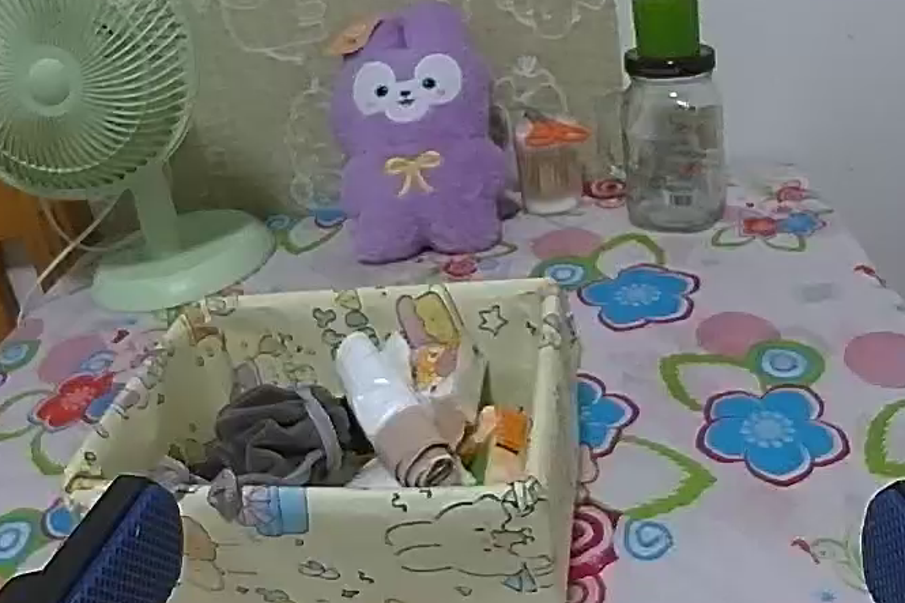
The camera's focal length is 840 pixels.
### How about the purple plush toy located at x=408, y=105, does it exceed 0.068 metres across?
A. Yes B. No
A

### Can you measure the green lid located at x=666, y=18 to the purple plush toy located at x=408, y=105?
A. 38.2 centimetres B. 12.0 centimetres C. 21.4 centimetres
C

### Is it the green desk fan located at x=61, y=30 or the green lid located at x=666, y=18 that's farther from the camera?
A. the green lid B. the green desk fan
A

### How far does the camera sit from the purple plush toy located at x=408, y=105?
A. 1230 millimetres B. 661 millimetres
B

